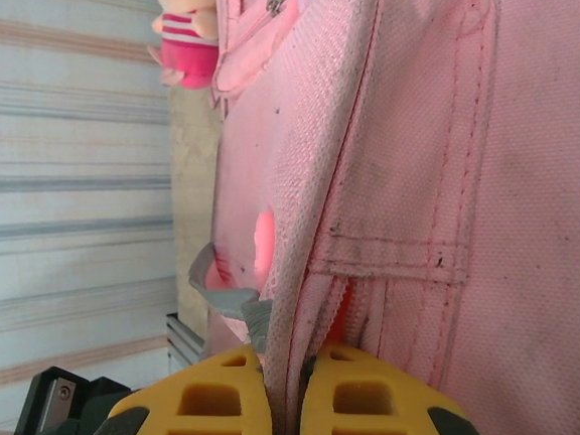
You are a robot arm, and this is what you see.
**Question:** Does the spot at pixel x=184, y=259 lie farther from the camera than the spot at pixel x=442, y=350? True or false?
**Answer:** True.

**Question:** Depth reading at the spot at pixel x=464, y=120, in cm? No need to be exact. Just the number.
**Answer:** 9

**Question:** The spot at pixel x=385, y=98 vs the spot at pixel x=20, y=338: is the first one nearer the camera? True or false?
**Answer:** True.

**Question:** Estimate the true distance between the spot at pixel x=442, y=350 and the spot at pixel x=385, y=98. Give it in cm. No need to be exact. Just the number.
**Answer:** 6

